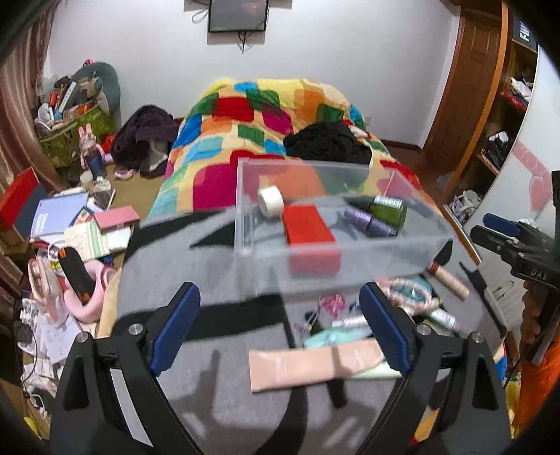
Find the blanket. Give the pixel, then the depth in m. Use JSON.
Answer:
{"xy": [210, 266], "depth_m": 0.226}

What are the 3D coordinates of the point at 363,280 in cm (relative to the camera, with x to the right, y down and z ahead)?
(9.7, 6.4, 23.1)

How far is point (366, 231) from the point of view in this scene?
0.299 metres

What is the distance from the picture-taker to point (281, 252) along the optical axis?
167mm

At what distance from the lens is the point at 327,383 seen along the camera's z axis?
14.7cm

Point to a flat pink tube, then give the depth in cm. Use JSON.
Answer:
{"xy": [315, 364], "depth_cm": 14.1}

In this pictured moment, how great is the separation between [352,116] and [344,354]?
1040 mm

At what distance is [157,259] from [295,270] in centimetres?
16.7

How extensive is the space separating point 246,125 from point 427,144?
2274 mm

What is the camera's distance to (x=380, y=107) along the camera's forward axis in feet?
5.628

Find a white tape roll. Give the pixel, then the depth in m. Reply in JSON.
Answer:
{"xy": [270, 199], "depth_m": 0.281}

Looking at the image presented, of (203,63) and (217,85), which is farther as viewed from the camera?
(217,85)

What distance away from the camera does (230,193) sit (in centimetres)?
43.6

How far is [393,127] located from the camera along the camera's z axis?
1910 millimetres

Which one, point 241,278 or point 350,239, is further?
point 350,239

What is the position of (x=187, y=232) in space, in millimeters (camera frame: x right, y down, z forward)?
(-123, 9, 267)

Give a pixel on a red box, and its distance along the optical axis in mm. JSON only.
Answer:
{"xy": [308, 229], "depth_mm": 264}

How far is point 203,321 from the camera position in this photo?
0.596ft

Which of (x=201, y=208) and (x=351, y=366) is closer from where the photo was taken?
(x=351, y=366)

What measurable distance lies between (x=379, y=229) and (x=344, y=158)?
500mm

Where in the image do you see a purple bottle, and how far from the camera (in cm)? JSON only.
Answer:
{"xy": [371, 224], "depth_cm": 28.1}

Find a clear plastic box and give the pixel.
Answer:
(245, 224)

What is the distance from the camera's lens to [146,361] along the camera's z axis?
0.051m
